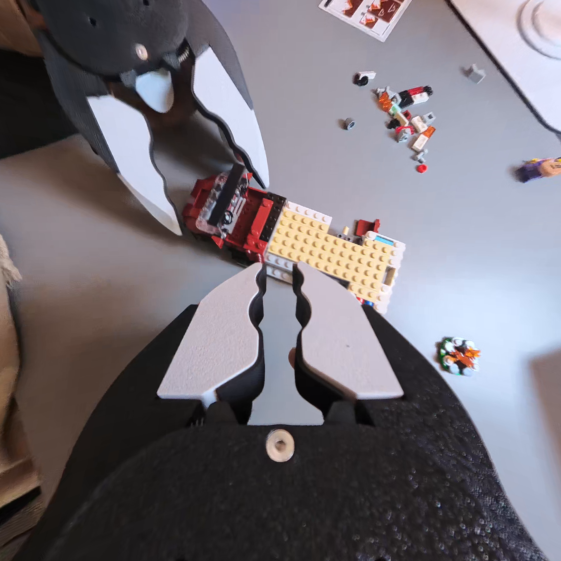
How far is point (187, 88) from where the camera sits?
0.582ft

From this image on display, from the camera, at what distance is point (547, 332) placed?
8.37 inches

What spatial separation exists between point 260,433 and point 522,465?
27.5 centimetres

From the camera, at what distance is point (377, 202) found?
22.7 cm

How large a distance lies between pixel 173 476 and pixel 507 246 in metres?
0.30

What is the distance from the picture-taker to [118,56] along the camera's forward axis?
0.13m

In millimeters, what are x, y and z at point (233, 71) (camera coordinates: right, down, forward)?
(-32, -141, 159)

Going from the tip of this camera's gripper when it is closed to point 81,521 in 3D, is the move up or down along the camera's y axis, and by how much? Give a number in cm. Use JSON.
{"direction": "down", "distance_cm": 4.9}

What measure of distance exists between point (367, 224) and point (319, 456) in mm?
208

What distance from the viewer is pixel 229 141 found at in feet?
0.59

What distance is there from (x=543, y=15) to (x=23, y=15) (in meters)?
0.49

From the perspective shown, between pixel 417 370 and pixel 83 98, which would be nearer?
pixel 417 370

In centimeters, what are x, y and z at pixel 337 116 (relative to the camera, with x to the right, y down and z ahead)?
(5.9, -16.8, 24.1)

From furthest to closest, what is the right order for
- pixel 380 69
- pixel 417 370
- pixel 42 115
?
pixel 380 69 → pixel 42 115 → pixel 417 370

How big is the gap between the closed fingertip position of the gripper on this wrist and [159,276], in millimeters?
124

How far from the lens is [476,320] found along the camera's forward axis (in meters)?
0.21

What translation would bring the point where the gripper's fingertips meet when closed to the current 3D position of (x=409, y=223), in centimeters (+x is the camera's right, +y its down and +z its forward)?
(12.4, -4.6, 8.1)

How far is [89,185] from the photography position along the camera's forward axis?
219mm

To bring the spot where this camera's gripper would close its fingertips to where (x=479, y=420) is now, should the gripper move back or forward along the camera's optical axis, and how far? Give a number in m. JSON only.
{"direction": "forward", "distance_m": 0.054}

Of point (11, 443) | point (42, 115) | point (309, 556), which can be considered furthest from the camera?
point (42, 115)

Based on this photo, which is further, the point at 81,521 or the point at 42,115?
the point at 42,115

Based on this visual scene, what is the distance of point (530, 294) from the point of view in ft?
0.71

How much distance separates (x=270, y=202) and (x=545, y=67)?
349 mm

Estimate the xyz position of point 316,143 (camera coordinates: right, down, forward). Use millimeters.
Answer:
(36, -137, 235)

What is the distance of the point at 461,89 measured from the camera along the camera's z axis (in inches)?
9.89

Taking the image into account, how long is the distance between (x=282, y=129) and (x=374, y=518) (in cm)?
27.5

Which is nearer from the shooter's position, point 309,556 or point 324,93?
point 309,556
